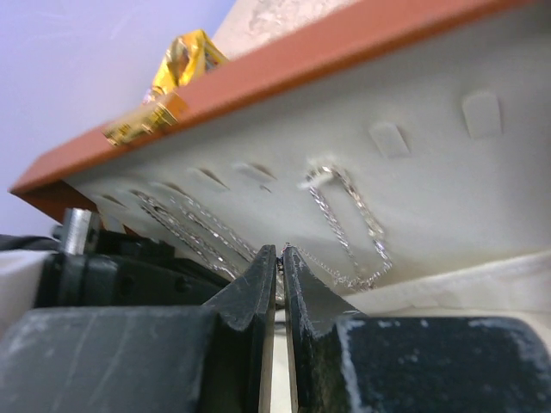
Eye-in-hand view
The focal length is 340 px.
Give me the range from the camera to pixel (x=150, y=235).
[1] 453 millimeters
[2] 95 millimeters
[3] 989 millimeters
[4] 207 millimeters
[4]

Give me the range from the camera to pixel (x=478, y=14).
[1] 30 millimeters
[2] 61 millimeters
[2]

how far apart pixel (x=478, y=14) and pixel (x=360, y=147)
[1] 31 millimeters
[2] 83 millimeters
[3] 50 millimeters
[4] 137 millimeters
[3]

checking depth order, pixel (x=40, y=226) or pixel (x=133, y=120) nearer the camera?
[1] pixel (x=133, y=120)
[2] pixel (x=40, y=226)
[1]

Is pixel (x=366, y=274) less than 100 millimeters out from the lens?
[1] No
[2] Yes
[1]

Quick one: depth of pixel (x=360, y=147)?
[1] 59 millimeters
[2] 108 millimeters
[2]

